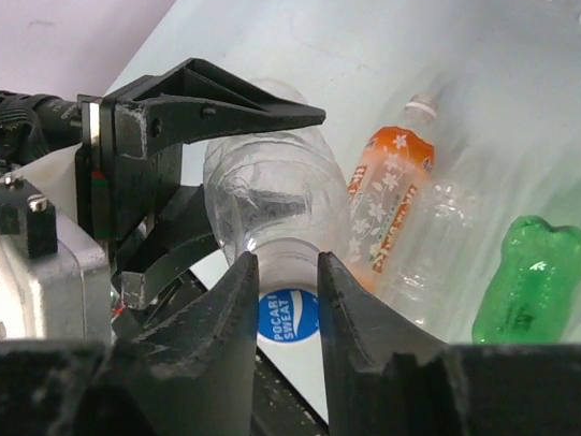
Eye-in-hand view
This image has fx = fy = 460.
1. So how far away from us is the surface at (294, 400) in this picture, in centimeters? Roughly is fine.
44 cm.
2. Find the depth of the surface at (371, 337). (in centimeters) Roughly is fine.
8 cm.
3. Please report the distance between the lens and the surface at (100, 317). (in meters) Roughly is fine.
0.15 m.
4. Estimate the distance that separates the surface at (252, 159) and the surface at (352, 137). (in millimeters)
306 mm.
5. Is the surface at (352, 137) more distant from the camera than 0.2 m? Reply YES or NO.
YES.
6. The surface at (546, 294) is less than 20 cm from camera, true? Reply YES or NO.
NO.
